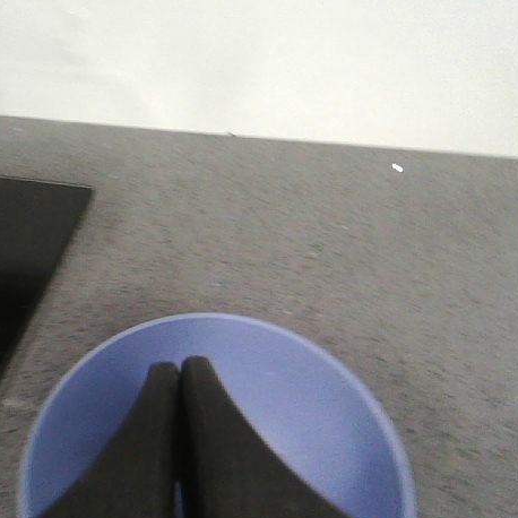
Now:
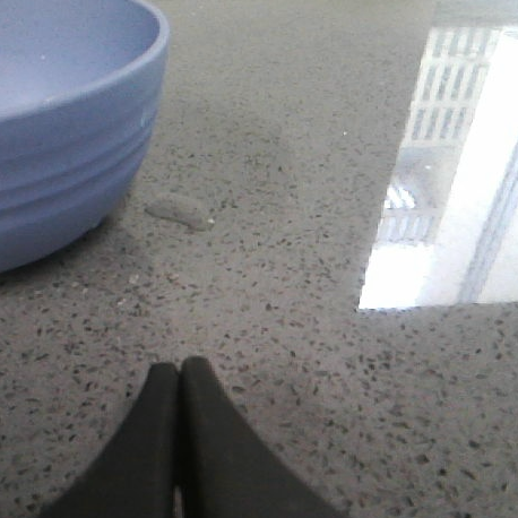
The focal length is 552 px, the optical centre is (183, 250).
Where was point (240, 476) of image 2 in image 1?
on the gripper
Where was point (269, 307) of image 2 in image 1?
out of view
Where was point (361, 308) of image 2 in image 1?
out of view
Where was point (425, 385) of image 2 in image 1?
out of view
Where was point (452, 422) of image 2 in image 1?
out of view
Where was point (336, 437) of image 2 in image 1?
out of view
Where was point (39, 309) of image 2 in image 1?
out of view
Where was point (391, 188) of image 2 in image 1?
out of view
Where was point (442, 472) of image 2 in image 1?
out of view
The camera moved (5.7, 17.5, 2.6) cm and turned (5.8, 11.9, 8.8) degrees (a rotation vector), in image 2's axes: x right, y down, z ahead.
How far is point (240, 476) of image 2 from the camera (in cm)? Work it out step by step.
Match in image 1: it moves with the camera, so can't triangulate
Estimated depth ≈ 7.3 cm
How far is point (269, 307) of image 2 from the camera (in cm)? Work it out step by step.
Match in image 1: out of view, so can't triangulate
Estimated depth ≈ 18.4 cm
